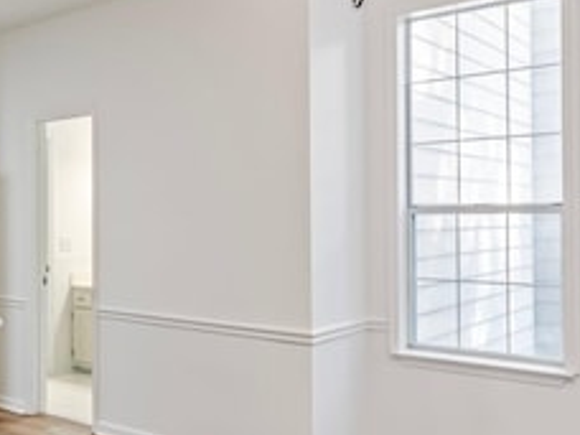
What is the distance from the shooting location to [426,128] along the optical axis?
4.29m

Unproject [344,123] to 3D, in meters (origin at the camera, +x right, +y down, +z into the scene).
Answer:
(0.27, -0.51, 4.14)

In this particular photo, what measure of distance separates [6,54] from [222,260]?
2.44 m

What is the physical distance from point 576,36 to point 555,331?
55.1 inches

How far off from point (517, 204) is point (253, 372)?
1.59 meters

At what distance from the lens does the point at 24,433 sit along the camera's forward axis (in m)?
4.61

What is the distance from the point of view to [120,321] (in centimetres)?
454

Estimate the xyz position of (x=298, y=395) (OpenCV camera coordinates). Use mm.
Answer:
(20, 889, 3869)

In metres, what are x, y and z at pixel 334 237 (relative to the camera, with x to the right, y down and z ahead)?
(0.21, 0.10, 4.03)

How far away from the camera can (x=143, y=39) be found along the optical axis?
4.41 metres

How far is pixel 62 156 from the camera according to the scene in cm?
615

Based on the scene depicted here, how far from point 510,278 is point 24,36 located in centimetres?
350

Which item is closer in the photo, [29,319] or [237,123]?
[237,123]

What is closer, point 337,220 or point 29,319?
point 337,220

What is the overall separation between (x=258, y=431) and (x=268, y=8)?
2194mm

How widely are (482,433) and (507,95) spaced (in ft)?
5.61

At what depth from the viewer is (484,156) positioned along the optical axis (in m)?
4.12

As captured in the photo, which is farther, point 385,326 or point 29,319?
point 29,319

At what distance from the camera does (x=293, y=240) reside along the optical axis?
12.7 ft

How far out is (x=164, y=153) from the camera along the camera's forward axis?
14.2 ft

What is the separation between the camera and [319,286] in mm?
3887
